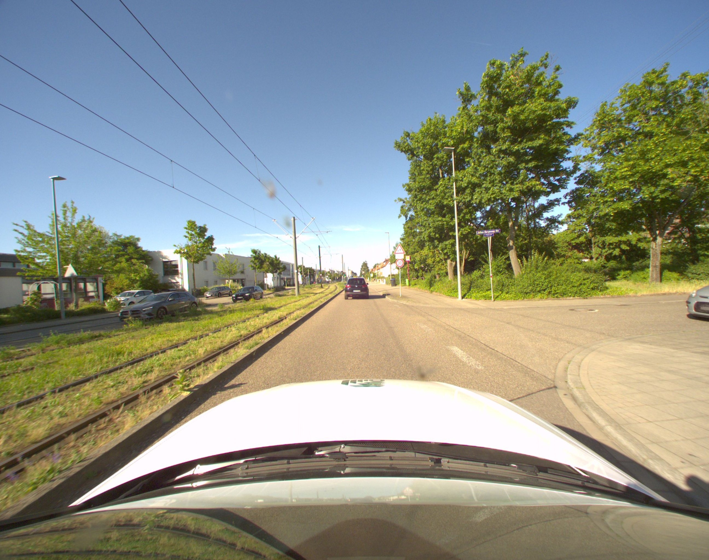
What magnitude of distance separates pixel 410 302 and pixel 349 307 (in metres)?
3.76

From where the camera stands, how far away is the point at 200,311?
14327 millimetres

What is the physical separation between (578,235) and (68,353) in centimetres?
4829

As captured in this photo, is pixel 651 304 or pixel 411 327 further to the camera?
pixel 651 304

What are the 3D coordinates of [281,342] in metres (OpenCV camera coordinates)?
(-1.95, 1.59, 6.64)

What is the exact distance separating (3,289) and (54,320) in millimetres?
12194

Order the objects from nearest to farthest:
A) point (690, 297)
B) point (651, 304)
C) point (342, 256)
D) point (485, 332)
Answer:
point (485, 332), point (690, 297), point (651, 304), point (342, 256)

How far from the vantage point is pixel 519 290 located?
1426 cm

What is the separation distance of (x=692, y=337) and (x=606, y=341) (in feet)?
5.20

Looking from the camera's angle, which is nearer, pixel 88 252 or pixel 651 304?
pixel 651 304

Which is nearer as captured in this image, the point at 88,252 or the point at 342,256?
the point at 88,252

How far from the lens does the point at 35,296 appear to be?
23154 millimetres

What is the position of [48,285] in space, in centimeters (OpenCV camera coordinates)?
(-2820, 65, 2407)

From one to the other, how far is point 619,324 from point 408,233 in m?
19.9

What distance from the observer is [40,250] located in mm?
17498

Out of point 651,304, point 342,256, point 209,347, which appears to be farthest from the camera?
point 342,256

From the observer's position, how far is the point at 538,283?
13.9 m

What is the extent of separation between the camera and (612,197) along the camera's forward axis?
1340 cm

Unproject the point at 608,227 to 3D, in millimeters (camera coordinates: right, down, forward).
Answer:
(15015, -3044, 16022)

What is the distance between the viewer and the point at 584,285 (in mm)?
13893

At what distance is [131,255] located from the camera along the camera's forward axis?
37703mm

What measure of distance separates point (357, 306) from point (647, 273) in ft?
58.9

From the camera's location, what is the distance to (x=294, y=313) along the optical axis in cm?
1121
